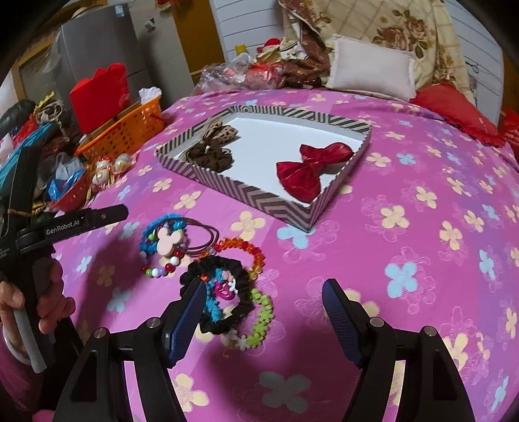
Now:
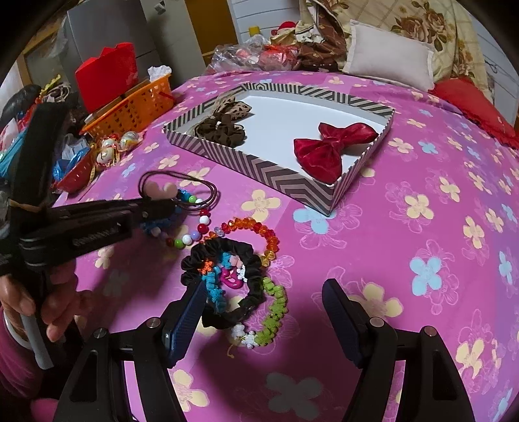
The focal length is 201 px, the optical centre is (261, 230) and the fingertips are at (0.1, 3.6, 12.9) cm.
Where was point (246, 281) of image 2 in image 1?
[236, 293]
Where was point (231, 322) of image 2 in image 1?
[226, 328]
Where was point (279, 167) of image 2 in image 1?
[262, 191]
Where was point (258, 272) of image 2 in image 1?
[247, 284]
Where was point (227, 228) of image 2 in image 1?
[219, 247]
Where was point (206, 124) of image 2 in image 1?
[196, 149]
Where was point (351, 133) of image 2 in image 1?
[330, 153]
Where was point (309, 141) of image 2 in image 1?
[291, 163]
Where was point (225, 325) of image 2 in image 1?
[221, 331]
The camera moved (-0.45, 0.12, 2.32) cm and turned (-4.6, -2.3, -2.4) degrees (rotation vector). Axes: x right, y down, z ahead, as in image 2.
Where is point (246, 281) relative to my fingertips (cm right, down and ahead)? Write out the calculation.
Match in image 1: (236, 293)
Lens distortion: small
Without the rotation = (236, 293) rotated by (4.6, 2.3, 2.4) degrees = (242, 275)
Parallax in y = 275 - 281 = -6 px, too small to triangulate
Depth by eye ≈ 14.5 cm
Right of the camera = (x - centre x) × depth / focal length = (246 - 261) × 14.5 / 201 = -1.1 cm
Down from the camera = (y - centre y) × depth / focal length = (281 - 230) × 14.5 / 201 = 3.7 cm
Offset = (right, down, depth) - fingertips = (-1.1, 3.7, 14.5) - (0.1, 3.6, 12.9) = (-1.2, 0.1, 1.6) cm
Between the fingers? maybe
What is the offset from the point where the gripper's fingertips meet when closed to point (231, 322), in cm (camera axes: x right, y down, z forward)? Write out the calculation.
Match in image 1: (226, 328)
Lens distortion: too large to triangulate
Depth by eye ≈ 12.3 cm
Right of the camera ≈ -2.0 cm
Down from the camera ≈ 6.1 cm
Offset = (right, down, depth) - fingertips = (-2.0, 6.1, 12.3) - (0.1, 3.6, 12.9) = (-2.1, 2.5, -0.6) cm
Between the fingers? no
